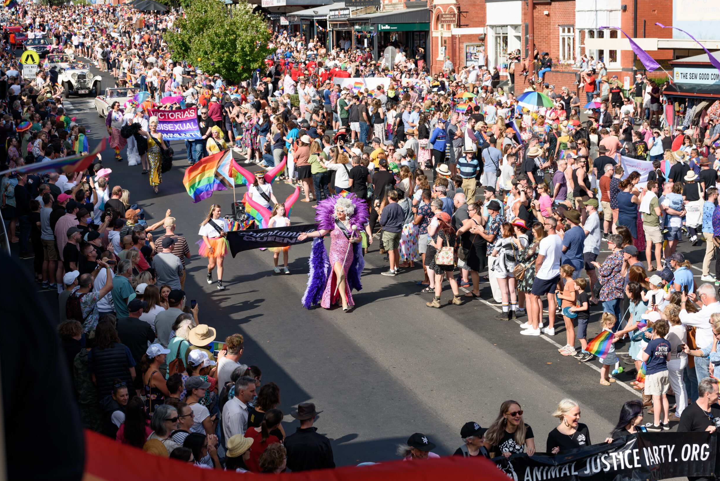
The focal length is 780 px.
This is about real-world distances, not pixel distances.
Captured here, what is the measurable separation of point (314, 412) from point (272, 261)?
29.0ft

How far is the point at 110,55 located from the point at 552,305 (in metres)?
49.0

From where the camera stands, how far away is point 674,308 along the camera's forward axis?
9.04 meters

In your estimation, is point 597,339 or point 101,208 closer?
point 597,339

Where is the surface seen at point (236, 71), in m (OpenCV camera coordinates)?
(-5.31, -7.25, 33.51)

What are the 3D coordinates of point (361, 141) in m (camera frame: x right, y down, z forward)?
(0.05, -3.21, 25.38)

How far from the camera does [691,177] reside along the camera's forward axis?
1478 cm

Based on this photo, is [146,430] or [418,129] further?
[418,129]

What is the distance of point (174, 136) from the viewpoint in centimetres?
2095

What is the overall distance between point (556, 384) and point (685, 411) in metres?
2.44

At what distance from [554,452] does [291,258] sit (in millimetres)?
9496

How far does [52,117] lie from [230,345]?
17314 millimetres

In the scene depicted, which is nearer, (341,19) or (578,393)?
(578,393)

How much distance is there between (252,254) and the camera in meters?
16.2

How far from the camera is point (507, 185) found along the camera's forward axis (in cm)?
1696

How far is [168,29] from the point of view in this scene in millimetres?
55124

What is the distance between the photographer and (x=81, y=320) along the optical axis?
9.69 metres

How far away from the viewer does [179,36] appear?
125 ft

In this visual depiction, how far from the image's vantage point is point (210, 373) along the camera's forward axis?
846cm

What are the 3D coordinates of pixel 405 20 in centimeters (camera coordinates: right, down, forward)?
(262, -1267, 4489)

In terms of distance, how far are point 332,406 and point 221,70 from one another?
2612cm

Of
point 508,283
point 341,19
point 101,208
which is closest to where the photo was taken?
point 508,283

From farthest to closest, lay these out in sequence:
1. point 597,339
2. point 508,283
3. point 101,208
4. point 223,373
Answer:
1. point 101,208
2. point 508,283
3. point 597,339
4. point 223,373
